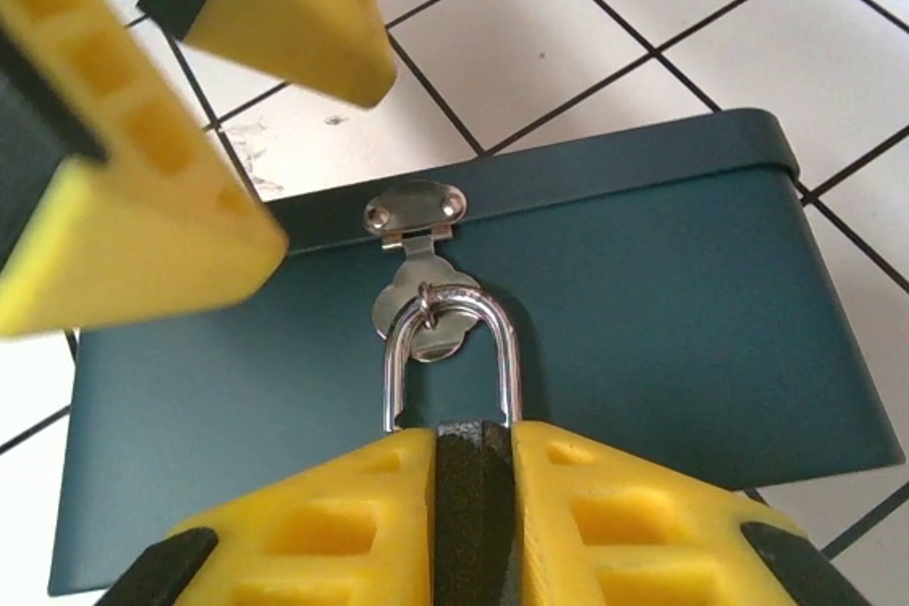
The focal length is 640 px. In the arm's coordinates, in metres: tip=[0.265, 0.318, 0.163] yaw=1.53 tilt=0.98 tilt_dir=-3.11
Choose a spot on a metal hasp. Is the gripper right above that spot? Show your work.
Metal hasp: pixel (414, 214)
Where the gripper would land: (473, 460)
Error right in the image ≈ -0.014 m
Error up in the image ≈ 0.054 m
Image right, in the arm's axes = (cos(yaw), sin(yaw)) = (cos(1.53), sin(1.53)) = (0.041, 0.999)
Image up, in the arm's axes = (-sin(yaw), cos(yaw)) = (-0.999, 0.041)
Move = error right × image right + error up × image up = -0.014 × (0.041, 0.999) + 0.054 × (-0.999, 0.041) = (-0.055, -0.012) m
Target = tip + move = (0.265, 0.318) + (-0.055, -0.012) = (0.210, 0.306) m
Distance to move = √((-0.055)² + (-0.012)²) = 0.056 m
Lined up (within 0.02 m)? 0.056 ≥ 0.02, so no
